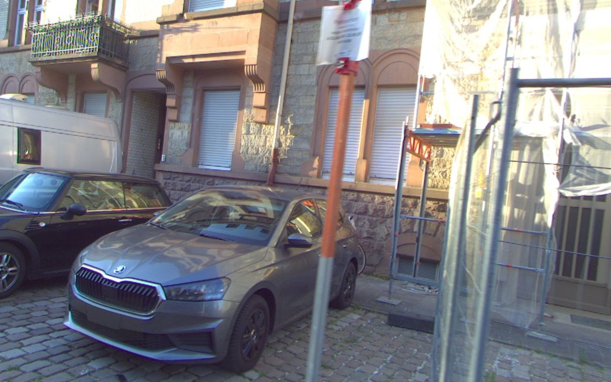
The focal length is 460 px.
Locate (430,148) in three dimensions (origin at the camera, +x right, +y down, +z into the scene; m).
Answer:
(2.06, -0.67, 7.85)

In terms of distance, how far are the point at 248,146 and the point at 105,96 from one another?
17.7 ft

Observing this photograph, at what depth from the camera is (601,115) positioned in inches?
296

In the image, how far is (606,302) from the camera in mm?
7672

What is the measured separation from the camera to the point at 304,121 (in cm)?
950

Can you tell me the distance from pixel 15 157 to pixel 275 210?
5.20m

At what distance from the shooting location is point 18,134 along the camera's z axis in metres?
7.26

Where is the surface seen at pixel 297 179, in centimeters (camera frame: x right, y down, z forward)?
(-19, -22, 934)

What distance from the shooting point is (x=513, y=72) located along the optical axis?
1795 millimetres

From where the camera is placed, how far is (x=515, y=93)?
2.00 m

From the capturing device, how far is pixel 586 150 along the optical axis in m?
5.67

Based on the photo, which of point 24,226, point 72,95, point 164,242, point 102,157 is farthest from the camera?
point 72,95

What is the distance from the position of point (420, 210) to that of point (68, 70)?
402 inches

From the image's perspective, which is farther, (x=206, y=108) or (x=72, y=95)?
(x=72, y=95)

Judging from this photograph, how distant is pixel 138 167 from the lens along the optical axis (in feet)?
40.8

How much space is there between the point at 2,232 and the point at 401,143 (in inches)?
262

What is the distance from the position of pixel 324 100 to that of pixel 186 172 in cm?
367

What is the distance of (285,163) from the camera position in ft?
31.6

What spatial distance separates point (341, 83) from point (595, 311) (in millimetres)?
7718

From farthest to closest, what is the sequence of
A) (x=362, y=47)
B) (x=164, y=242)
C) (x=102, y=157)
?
(x=102, y=157)
(x=164, y=242)
(x=362, y=47)

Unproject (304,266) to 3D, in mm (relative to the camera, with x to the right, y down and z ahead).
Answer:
(-18, 712, 4518)

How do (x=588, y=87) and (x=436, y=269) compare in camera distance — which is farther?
(x=436, y=269)

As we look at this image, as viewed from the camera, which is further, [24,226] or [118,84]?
[118,84]
